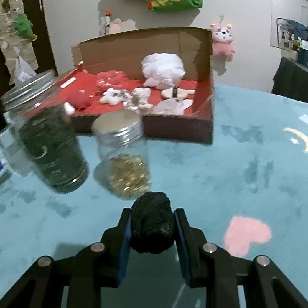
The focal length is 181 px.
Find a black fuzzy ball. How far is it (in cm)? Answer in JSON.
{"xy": [151, 228], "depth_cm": 9.4}
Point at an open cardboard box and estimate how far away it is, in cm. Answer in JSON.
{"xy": [182, 129], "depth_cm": 21.6}
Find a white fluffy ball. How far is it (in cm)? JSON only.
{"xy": [163, 70], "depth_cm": 33.5}
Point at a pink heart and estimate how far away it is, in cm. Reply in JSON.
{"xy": [248, 235], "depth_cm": 13.5}
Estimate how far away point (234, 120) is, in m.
0.268
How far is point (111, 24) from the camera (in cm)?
90.7
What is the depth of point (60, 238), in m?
0.150
